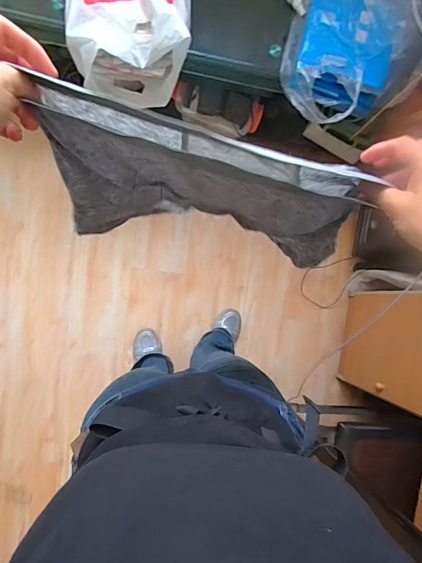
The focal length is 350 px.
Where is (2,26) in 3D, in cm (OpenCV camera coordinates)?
(-14.4, -17.0, 26.5)

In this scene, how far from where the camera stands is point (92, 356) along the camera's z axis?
1.230m

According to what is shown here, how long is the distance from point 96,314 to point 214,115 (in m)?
0.735

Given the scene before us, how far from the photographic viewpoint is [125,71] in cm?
88.9

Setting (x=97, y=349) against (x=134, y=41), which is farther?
(x=97, y=349)

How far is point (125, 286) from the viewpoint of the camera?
125.4cm

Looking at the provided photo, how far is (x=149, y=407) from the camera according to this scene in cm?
36.2

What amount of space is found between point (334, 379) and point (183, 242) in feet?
2.544

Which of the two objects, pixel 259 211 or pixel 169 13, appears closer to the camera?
pixel 259 211

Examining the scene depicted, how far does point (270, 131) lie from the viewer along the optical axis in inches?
47.75

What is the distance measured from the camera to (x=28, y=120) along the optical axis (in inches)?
11.44

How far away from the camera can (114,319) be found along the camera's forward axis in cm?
123.7

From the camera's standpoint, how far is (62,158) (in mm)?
362

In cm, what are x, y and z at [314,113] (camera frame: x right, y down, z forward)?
(23.9, -37.9, 90.2)

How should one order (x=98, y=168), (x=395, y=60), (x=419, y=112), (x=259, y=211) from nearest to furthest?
(x=98, y=168)
(x=259, y=211)
(x=395, y=60)
(x=419, y=112)

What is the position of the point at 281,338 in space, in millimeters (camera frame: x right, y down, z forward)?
(263, 230, 1299)

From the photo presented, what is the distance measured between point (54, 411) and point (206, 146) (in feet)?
3.888

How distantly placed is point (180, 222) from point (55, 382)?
28.88 inches

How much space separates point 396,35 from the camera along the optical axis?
2.985ft

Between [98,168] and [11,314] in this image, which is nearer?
[98,168]

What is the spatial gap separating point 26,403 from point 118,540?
123.7 cm

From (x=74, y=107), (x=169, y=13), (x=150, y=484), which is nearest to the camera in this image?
(x=150, y=484)

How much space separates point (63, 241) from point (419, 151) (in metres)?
1.143
